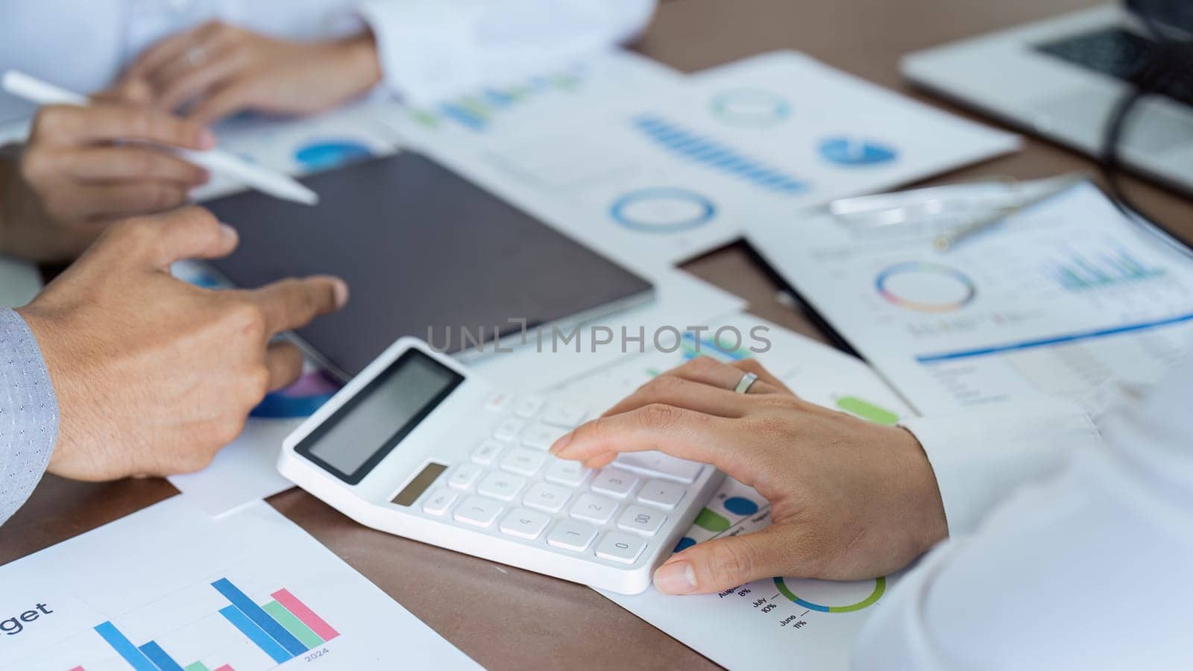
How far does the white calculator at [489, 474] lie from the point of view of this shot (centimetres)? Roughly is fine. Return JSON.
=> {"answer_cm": 64}
